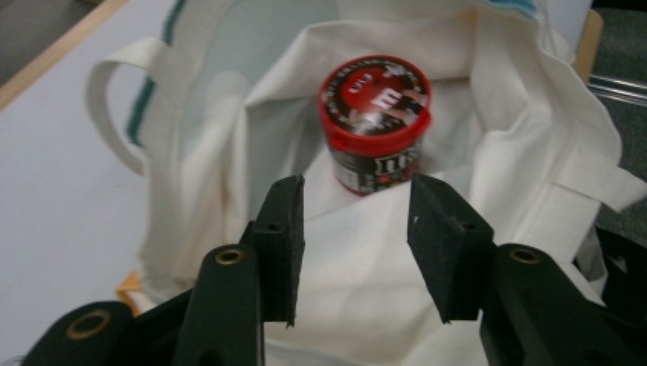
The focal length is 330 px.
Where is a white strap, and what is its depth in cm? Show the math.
Pixel: (591, 177)
Opposite edges: (596, 198), (611, 165)
Apparent size = √((611 − 596)² + (198 − 165)²) = 36 px
Real size ≈ 2.2 cm
Distance = focal length × real size ÷ apparent size = 330 × 2.2 ÷ 36 = 20.2 cm
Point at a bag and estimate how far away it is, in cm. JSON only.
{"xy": [522, 141], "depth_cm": 18.3}
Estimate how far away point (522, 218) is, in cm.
20.2
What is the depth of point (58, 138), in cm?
31.7
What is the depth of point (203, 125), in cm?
20.6
